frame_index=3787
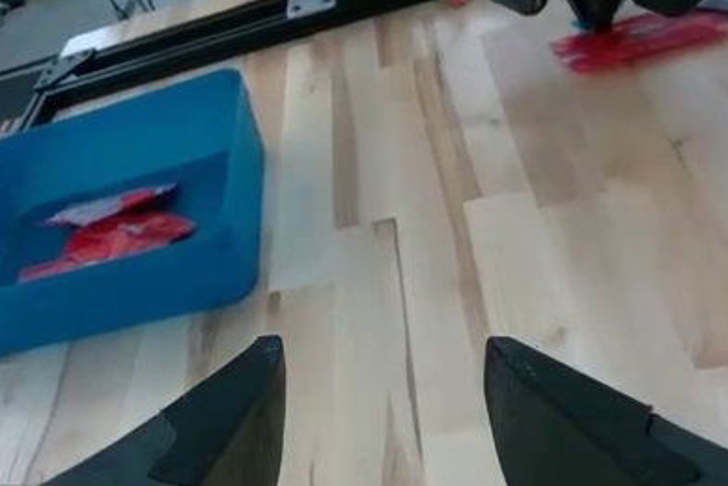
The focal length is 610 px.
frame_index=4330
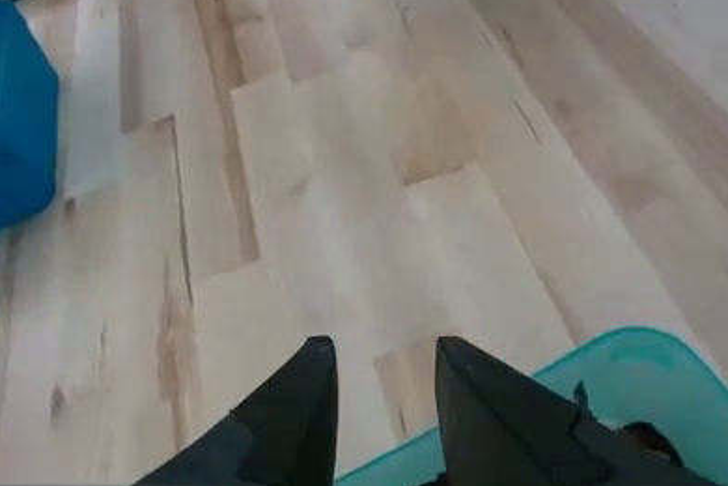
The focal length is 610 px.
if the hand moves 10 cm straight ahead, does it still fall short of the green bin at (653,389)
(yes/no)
No.
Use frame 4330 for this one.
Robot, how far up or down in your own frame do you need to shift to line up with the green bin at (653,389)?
Down: 5.4 cm.
